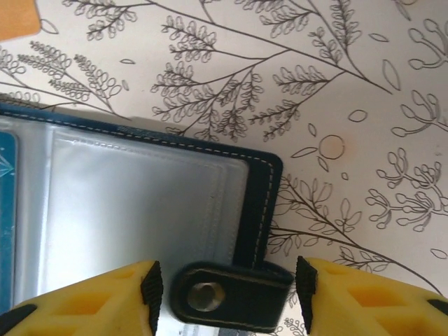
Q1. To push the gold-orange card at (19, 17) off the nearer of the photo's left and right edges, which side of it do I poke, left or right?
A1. Right.

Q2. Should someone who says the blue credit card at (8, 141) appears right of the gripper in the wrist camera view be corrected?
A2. Yes.

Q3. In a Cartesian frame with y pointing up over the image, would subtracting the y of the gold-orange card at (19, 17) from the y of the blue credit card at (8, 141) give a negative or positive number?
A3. Negative.

